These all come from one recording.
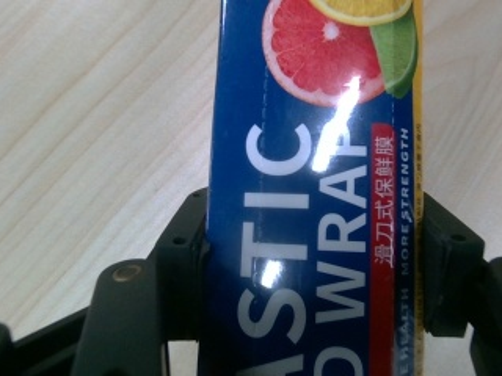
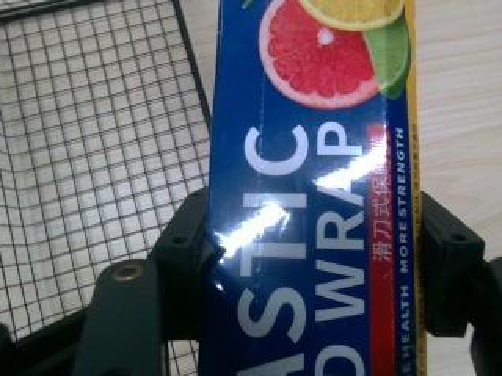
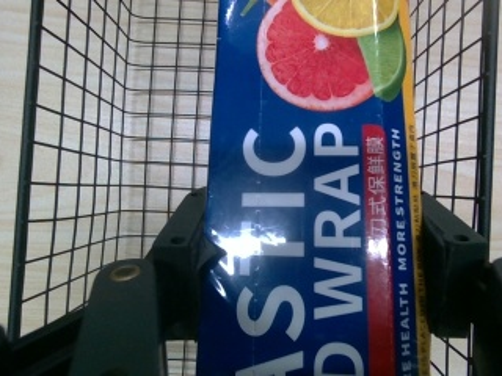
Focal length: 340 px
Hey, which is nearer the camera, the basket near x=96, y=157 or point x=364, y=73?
point x=364, y=73

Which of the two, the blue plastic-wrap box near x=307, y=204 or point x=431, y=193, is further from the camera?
point x=431, y=193

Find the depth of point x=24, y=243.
116 millimeters

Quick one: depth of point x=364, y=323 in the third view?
63 millimeters

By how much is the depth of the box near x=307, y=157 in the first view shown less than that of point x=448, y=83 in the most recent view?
106 millimeters

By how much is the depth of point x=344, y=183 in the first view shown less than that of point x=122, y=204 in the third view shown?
116 millimeters

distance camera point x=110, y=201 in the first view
149 millimeters

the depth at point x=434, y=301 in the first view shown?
72 millimeters

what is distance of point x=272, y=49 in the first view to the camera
79 millimeters

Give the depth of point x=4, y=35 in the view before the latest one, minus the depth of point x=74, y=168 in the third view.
75 millimeters

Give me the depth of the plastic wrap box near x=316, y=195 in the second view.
73 millimeters

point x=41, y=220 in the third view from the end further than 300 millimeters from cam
no

